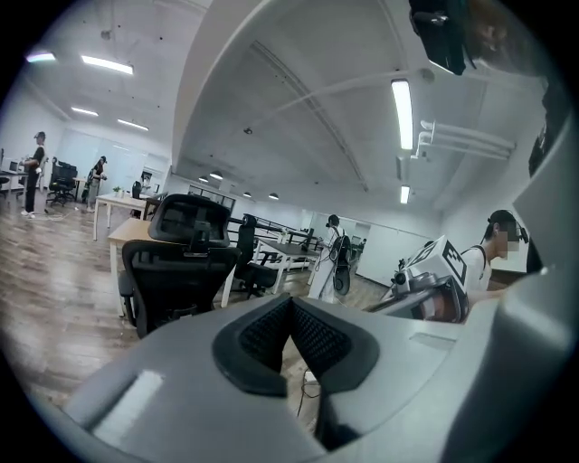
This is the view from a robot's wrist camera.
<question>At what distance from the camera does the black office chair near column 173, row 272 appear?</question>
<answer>roughly 44.1 cm</answer>
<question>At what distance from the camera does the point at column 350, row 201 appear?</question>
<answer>roughly 547.1 cm</answer>
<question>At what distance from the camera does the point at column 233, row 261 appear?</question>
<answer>roughly 67.6 cm</answer>
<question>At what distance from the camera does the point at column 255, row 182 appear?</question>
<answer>roughly 667.0 cm</answer>
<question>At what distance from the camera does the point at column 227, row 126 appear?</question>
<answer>roughly 311.5 cm</answer>
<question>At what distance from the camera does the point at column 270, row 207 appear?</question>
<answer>roughly 650.1 cm</answer>
